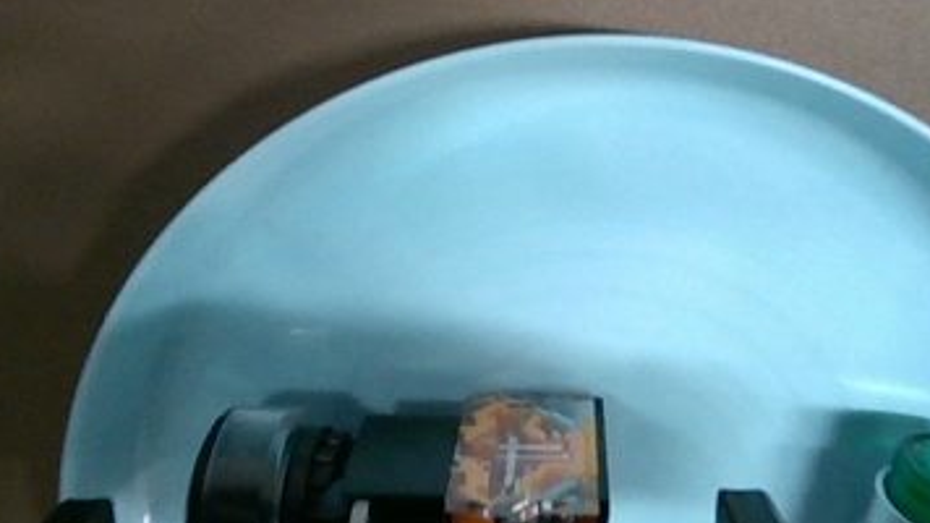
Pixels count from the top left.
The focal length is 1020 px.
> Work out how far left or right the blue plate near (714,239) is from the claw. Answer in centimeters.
4.9 centimetres to the right
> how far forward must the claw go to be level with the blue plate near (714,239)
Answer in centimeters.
1.3 centimetres
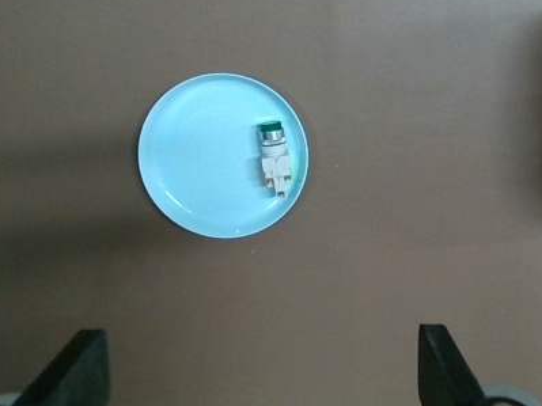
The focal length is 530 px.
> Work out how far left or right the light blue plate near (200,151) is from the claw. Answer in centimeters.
10.0 centimetres to the left
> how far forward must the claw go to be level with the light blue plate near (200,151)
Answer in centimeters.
42.3 centimetres
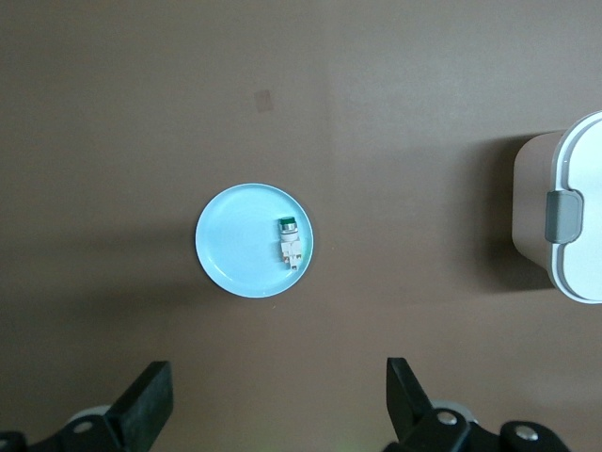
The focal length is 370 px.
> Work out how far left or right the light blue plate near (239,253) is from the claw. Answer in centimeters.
9.5 centimetres to the left
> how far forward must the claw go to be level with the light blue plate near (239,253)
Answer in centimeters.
42.6 centimetres
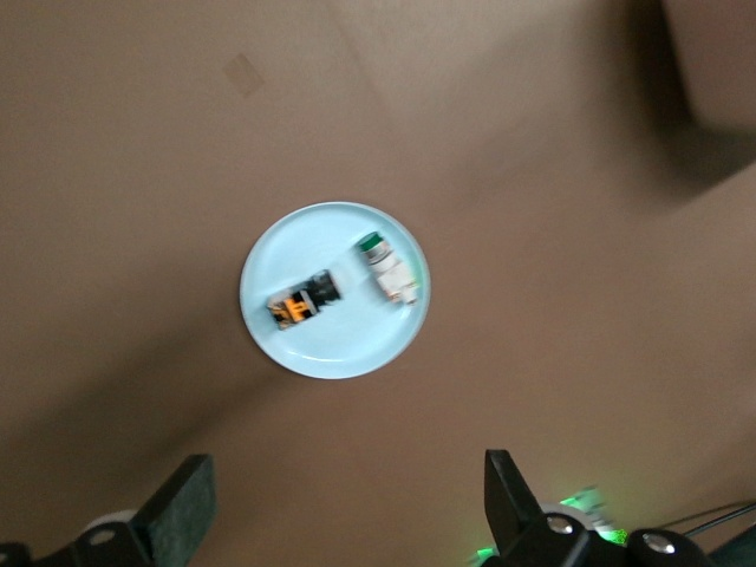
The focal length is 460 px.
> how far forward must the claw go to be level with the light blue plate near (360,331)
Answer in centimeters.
32.3 centimetres
